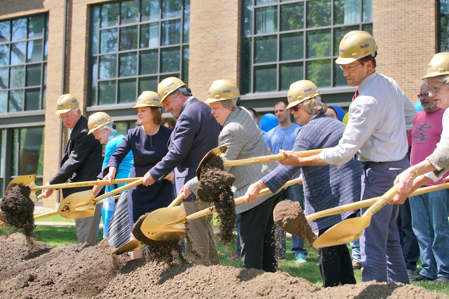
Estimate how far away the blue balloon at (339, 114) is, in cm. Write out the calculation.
Edges: (333, 105), (341, 121)
Real size ≈ 35.7 cm
Size in pixels = √((341 − 333)² + (121 − 105)²) = 18 px
Focal length ≈ 430 px
Depth = focal length × real size ÷ size in pixels = 430 × 35.7 ÷ 18 = 852.8 cm
